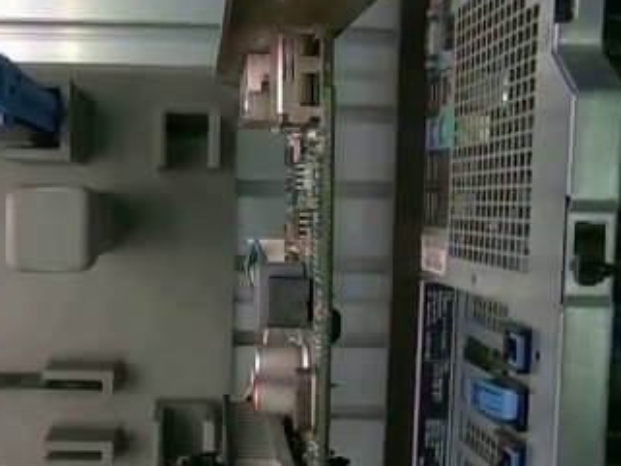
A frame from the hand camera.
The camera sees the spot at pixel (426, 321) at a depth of 399 mm.
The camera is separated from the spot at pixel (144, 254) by 390 mm.
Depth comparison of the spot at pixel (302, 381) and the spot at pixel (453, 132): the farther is the spot at pixel (453, 132).
